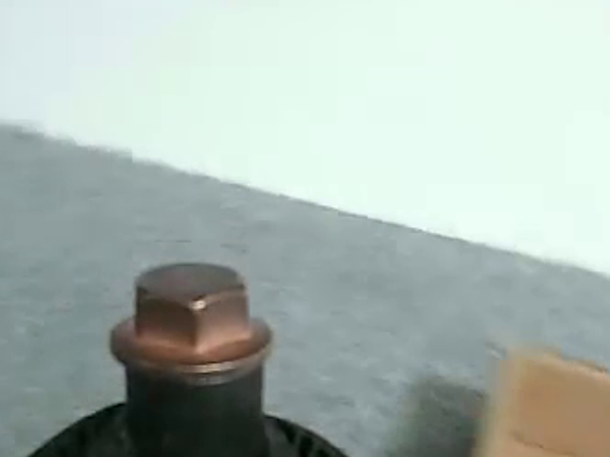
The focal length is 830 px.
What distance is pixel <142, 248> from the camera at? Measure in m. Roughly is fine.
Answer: 0.40 m
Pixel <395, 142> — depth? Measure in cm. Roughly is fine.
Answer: 46 cm
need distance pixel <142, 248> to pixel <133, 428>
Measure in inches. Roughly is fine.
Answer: 12 in
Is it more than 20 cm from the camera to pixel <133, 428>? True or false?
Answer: false
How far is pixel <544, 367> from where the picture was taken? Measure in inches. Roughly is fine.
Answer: 12 in
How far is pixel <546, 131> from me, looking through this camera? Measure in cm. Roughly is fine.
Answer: 44 cm
